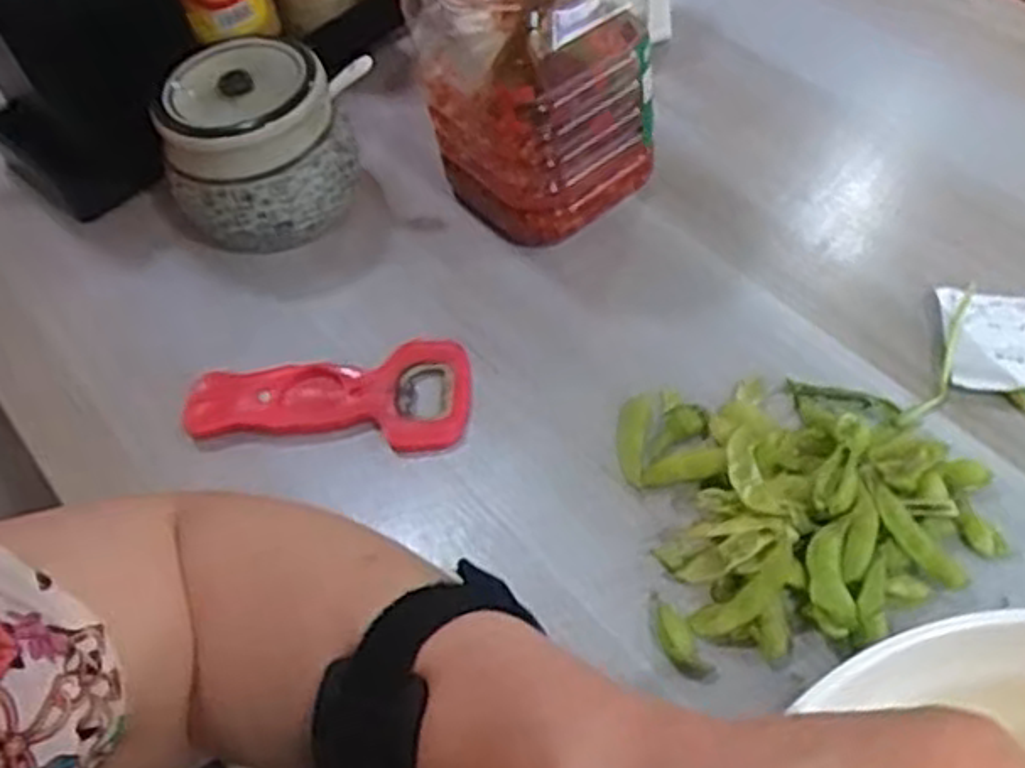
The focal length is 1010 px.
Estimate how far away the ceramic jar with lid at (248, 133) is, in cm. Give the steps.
Edges: (161, 146), (356, 146)
Real span ≈ 10.0 cm
Span in the image = 356 − 161 = 195 px
Depth = focal length × real span ÷ span in the image = 1010 × 10.0 ÷ 195 = 51.8 cm
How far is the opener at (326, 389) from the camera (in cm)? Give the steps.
Edges: (187, 397), (472, 395)
Real span ≈ 13.0 cm
Span in the image = √((472 − 187)² + (397 − 395)²) = 285 px
Depth = focal length × real span ÷ span in the image = 1010 × 13.0 ÷ 285 = 46.1 cm
